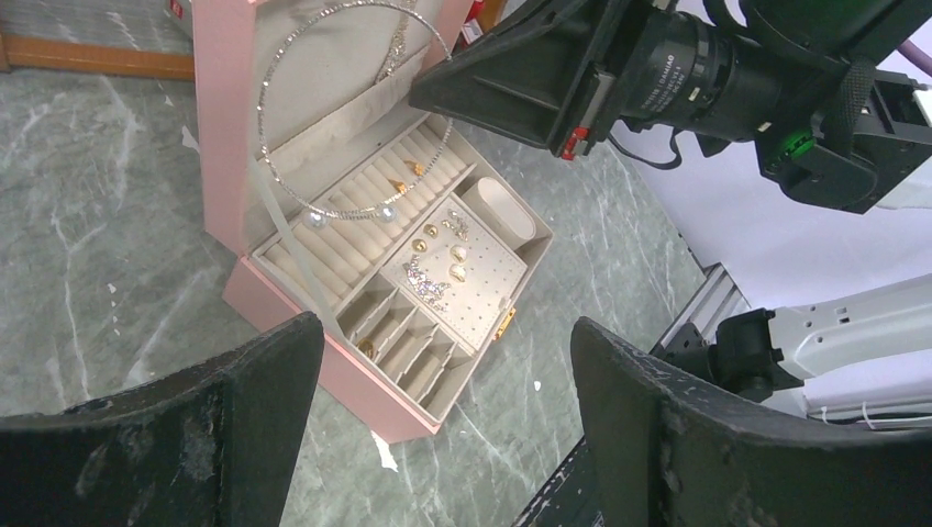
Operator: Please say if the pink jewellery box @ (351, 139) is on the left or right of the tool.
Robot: left
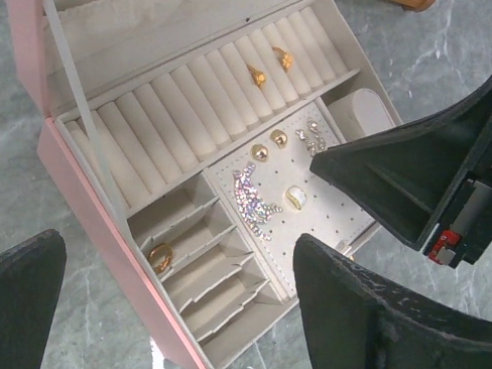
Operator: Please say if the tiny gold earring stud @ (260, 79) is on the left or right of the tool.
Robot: right
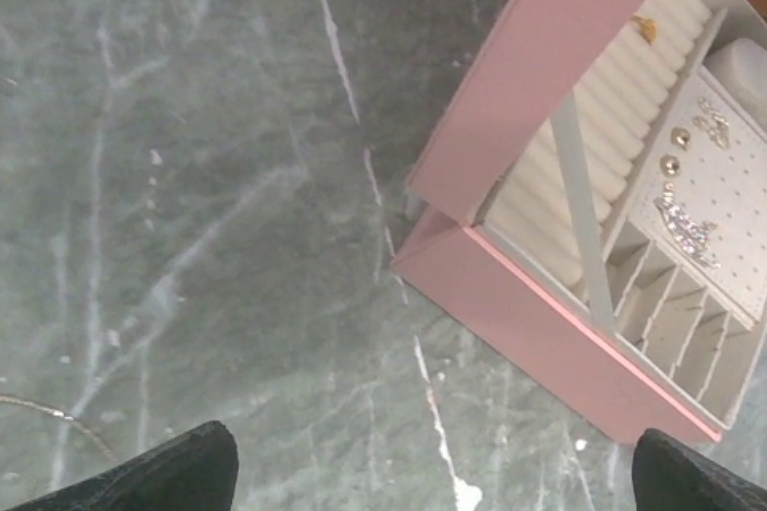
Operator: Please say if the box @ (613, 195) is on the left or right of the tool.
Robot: right
